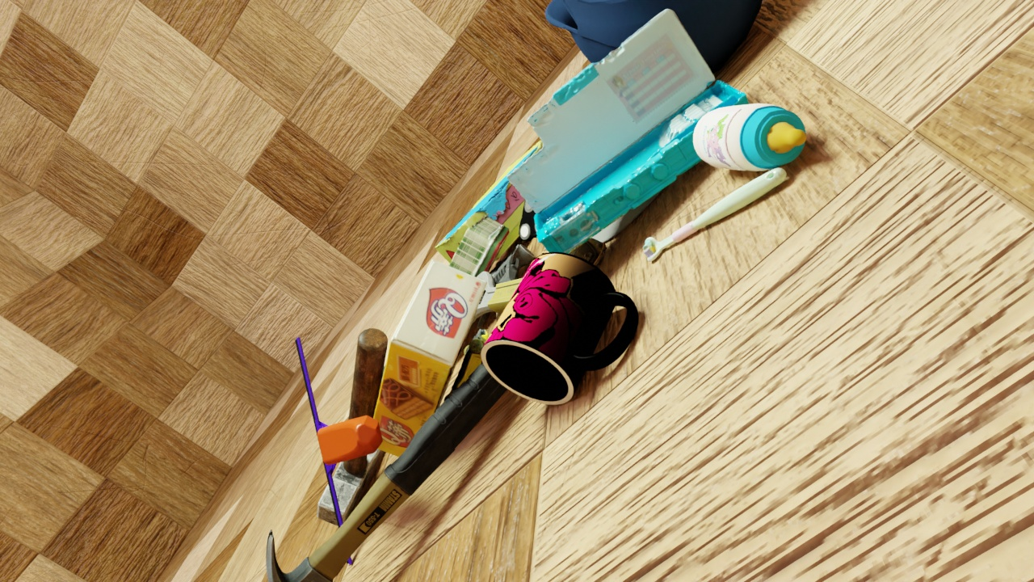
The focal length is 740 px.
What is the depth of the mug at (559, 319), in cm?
60.5
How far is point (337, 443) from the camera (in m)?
0.710
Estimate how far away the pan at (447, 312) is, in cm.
115.6
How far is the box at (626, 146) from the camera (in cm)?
70.3
